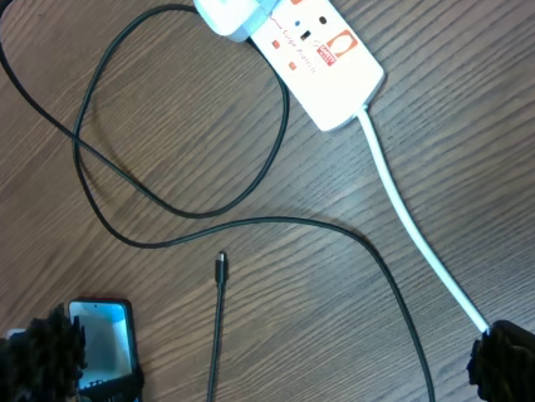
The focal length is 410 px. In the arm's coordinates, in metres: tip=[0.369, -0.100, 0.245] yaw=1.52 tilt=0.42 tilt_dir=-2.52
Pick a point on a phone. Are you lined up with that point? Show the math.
Phone: pixel (104, 315)
Going straight down, the gripper lands at: (372, 202)
Gap right in the picture ≈ -0.267 m
Gap up in the picture ≈ -0.129 m
Picture right, in the arm's axes = (cos(yaw), sin(yaw)) = (cos(1.52), sin(1.52)) = (0.051, 0.999)
Picture up, in the arm's axes = (-sin(yaw), cos(yaw)) = (-0.999, 0.051)
Move = gap right × picture right + gap up × picture up = -0.267 × (0.051, 0.999) + (-0.129) × (-0.999, 0.051) = (0.115, -0.273) m
Target = tip + move = (0.369, -0.100) + (0.115, -0.273) = (0.484, -0.373) m
Distance to move = √(0.115² + (-0.273)²) = 0.296 m
Lined up (within 0.02 m)? 0.296 ≥ 0.02, so no
